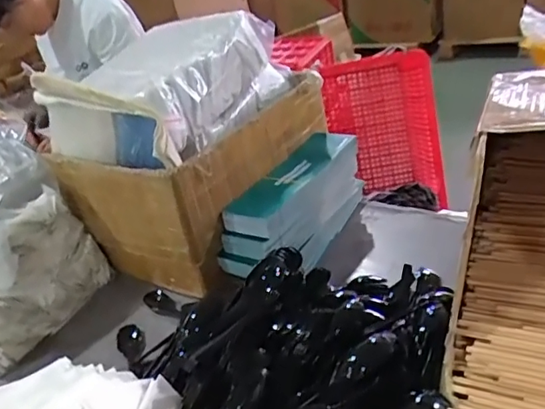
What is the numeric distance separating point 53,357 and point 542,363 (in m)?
0.624

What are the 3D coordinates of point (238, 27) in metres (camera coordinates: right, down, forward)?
(-0.055, -0.286, 0.868)

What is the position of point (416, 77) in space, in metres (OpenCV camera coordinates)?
(0.460, -0.403, 1.699)

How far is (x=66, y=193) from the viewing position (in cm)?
83.9

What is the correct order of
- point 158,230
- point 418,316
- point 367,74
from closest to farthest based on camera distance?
point 418,316 < point 158,230 < point 367,74

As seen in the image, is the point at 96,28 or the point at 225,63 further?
the point at 96,28

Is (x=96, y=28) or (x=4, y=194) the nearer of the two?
(x=4, y=194)

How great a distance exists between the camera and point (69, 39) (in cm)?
135.8

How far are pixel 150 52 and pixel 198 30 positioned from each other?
14.3 cm

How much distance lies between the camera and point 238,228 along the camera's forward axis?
0.767 m

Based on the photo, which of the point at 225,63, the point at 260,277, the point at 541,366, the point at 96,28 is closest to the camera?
the point at 541,366

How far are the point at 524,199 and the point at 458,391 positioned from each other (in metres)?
0.280

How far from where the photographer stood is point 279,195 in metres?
0.804

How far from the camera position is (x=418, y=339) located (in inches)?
23.26

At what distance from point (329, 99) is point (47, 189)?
1305 millimetres

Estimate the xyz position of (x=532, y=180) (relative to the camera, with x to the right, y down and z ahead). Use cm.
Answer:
(32.9, -3.1, 67.2)

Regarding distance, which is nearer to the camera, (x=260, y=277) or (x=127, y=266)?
(x=260, y=277)

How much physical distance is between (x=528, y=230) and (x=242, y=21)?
1.768 feet

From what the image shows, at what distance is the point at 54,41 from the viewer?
4.590ft

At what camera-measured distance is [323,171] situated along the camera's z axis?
2.858ft

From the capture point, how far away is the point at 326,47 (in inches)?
88.40

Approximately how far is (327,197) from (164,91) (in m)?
0.311

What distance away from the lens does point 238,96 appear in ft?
2.856
